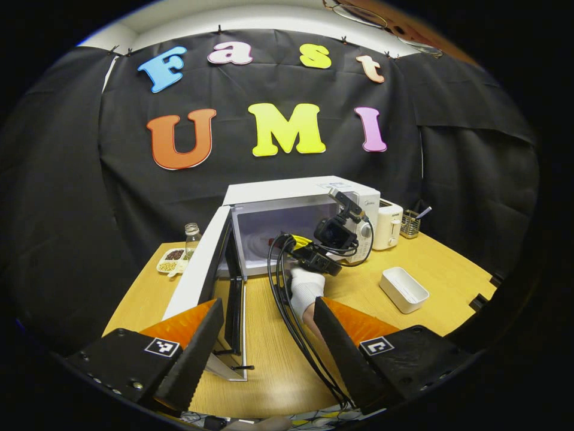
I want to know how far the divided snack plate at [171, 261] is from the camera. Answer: I'd say 527 mm.
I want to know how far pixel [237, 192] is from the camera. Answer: I'd say 512 mm.
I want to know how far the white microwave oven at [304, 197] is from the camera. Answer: I'd say 430 mm.
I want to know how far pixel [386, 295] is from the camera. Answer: I'd say 388 mm.
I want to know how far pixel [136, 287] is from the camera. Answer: I'd say 394 mm.
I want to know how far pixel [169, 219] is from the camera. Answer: I'd say 706 mm.
